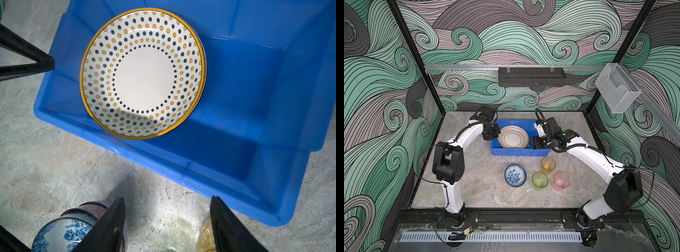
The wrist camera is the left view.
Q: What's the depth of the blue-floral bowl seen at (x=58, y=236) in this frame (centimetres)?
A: I'd estimate 18.6 cm.
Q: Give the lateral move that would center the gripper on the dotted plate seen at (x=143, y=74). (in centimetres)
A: I'd say 3.9 cm left.
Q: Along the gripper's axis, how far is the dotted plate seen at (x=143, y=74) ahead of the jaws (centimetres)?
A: It's 20.2 cm.
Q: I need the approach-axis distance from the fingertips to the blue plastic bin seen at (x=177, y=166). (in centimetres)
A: 7.7 cm from the fingertips.
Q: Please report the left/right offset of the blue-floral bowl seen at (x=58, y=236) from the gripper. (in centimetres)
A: Just about 14.1 cm left.
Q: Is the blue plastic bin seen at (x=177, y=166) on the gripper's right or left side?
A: Right, I think.
